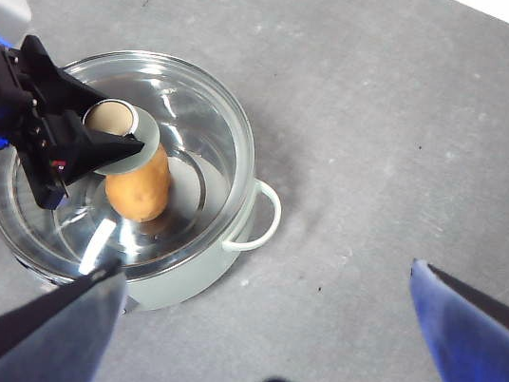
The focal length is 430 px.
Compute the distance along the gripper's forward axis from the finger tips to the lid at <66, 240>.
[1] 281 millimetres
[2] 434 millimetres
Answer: 1
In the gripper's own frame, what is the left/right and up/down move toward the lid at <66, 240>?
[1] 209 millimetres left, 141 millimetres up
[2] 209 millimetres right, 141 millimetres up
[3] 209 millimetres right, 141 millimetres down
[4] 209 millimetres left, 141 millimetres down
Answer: 4
